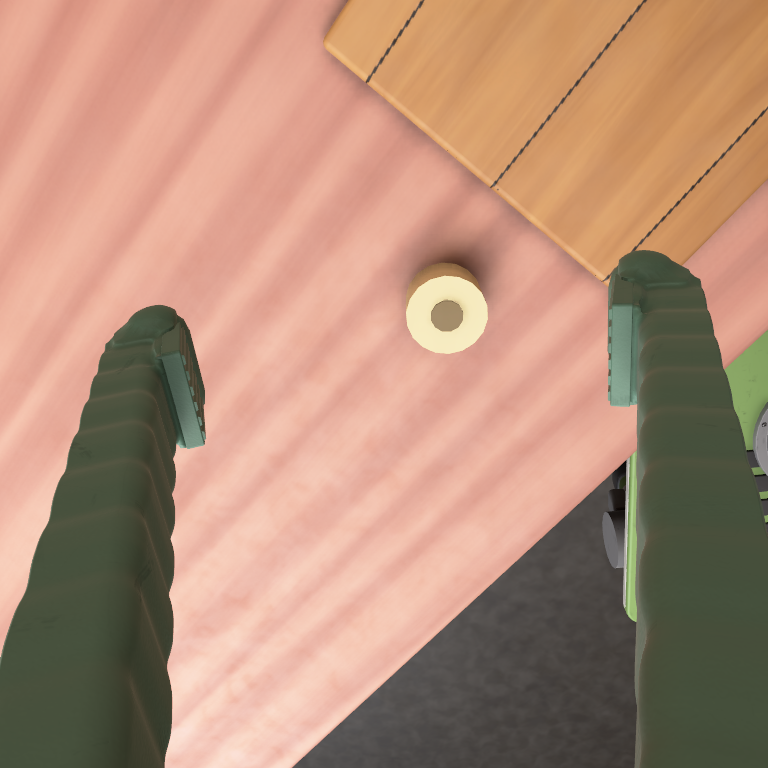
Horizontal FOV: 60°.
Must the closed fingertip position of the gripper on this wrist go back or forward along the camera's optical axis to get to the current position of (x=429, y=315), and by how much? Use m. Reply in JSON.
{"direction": "forward", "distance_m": 0.333}

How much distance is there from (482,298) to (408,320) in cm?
6.5

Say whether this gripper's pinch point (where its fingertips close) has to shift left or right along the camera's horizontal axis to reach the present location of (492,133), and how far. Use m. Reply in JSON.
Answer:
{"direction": "right", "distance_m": 0.082}

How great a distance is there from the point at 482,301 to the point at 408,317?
6.4 centimetres

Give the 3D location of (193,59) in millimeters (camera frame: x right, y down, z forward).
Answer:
(-153, -260, 531)

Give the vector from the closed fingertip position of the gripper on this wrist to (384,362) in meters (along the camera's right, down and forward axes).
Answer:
(-0.005, -0.003, 0.402)

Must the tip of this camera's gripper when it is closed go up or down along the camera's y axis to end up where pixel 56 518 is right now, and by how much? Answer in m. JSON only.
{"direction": "down", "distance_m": 0.043}

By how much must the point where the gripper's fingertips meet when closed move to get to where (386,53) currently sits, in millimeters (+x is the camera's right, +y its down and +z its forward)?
(-3, -236, 277)

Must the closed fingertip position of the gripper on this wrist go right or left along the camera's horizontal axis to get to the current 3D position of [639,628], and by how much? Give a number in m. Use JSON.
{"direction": "right", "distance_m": 0.031}

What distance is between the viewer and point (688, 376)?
0.142 metres

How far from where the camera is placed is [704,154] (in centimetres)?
53.5

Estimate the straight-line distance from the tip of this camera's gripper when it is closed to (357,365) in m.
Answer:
0.405

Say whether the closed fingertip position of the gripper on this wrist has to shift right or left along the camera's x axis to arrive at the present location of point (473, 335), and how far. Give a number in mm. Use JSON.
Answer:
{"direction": "right", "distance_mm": 72}

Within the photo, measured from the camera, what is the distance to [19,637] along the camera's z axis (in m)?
0.094

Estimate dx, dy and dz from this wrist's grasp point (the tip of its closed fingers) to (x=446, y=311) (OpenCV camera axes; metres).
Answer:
(0.048, -0.044, 0.329)

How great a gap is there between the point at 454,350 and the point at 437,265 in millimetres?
78

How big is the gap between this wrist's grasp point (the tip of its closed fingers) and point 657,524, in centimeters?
14.2

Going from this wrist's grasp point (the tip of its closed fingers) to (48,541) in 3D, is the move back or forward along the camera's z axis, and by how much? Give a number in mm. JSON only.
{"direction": "back", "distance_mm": 118}

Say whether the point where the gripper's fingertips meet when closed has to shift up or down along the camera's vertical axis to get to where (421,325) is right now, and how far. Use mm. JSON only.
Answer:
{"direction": "up", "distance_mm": 33}

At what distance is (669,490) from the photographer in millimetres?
106
